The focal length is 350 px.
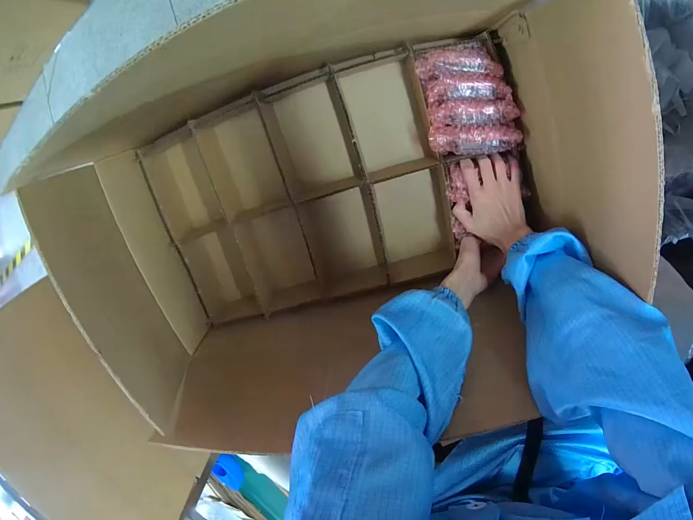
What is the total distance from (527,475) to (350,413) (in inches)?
10.59

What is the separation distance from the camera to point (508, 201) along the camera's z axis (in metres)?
0.441

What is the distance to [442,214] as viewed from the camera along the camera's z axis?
574 millimetres

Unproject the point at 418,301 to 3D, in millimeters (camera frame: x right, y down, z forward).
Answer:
(81, 46, 382)

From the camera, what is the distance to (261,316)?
1.935ft

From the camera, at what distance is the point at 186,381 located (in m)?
0.483

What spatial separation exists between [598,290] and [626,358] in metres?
0.082

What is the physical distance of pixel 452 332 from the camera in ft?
1.184

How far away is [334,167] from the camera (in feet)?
1.865

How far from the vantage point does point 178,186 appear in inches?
22.76

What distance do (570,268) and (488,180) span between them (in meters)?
0.197

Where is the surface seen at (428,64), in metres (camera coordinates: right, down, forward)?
(0.105, -0.261, 0.396)

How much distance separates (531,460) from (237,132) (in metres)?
0.674

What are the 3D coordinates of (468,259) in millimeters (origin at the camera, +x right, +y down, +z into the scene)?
(165, -2, 446)

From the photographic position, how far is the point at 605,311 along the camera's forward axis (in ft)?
0.762

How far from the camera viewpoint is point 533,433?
34.5cm
